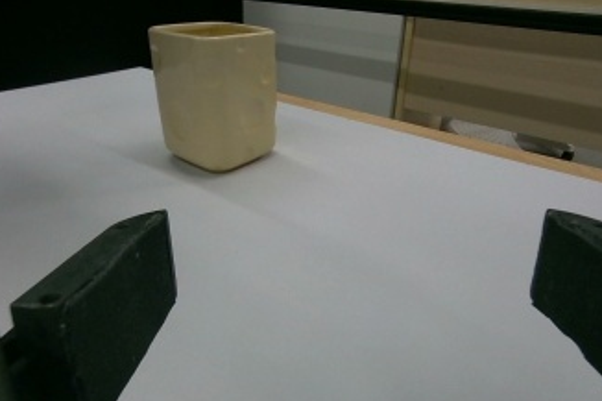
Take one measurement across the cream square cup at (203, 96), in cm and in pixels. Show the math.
True span ~ 9.8 cm
Edges: (157, 99), (275, 93)
Span in the image = sqrt((275 - 157)**2 + (99 - 93)**2) = 118 px
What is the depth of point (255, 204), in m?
0.298
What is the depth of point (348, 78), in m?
1.585
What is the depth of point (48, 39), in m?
0.880
